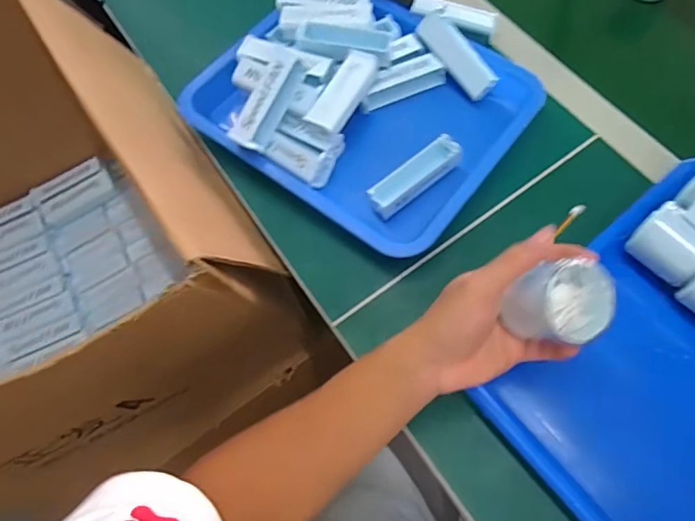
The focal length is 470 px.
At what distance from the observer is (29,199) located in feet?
2.39

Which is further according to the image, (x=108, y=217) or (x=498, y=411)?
(x=108, y=217)

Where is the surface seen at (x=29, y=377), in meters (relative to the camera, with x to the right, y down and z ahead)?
(-0.215, 0.081, 0.360)

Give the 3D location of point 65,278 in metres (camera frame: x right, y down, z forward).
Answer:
(-0.371, 0.025, 0.697)

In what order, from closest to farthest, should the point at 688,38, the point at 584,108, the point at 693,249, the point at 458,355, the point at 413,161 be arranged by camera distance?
the point at 458,355 → the point at 693,249 → the point at 413,161 → the point at 584,108 → the point at 688,38

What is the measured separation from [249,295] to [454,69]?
32.4 centimetres

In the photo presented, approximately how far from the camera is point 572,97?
0.53 m

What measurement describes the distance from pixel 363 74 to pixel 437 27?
0.10m

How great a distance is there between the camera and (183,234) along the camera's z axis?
1.241 ft

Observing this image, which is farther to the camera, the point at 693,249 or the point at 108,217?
the point at 108,217

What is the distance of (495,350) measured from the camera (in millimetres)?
334

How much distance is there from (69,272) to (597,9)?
0.98 m

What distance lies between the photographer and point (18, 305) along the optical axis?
27.12 inches

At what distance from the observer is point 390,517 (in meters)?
0.49

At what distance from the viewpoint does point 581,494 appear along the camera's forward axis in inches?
13.29

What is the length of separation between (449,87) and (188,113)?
29.4 cm

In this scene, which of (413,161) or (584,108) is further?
(584,108)

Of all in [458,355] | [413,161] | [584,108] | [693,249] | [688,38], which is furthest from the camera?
[688,38]

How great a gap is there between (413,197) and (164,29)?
0.44 meters

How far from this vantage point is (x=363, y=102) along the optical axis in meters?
0.52

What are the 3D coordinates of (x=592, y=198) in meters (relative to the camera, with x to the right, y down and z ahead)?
(0.271, -0.068, 0.491)

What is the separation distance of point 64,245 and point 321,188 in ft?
1.38

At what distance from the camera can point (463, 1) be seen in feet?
1.96
